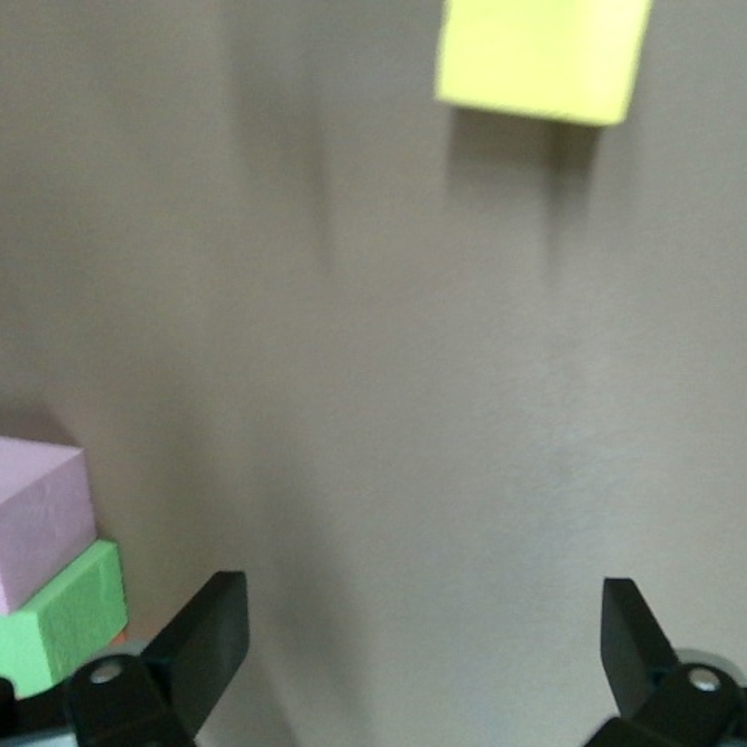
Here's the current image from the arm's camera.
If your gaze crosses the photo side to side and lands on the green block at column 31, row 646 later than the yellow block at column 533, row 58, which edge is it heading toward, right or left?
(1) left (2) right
1
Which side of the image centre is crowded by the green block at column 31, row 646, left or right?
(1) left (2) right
1
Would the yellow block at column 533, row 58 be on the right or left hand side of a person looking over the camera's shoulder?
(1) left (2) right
2
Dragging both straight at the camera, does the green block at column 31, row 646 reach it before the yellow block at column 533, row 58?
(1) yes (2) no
2
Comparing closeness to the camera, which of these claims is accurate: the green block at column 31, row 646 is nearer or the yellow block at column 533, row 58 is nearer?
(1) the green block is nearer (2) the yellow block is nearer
2
